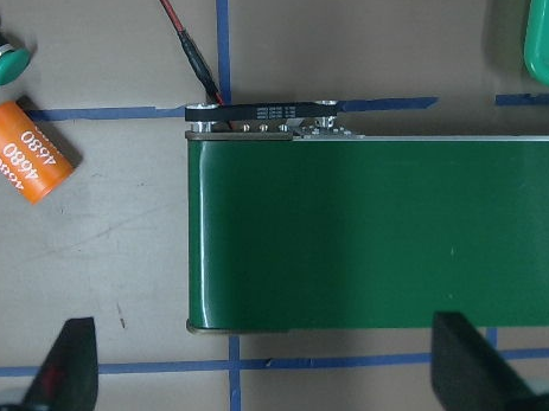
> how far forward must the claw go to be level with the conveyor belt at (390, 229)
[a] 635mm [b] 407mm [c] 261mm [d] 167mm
c
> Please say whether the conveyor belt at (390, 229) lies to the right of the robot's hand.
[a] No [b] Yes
b
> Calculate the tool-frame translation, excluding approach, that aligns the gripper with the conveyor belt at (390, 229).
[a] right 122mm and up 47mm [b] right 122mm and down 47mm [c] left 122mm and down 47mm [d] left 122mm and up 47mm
b
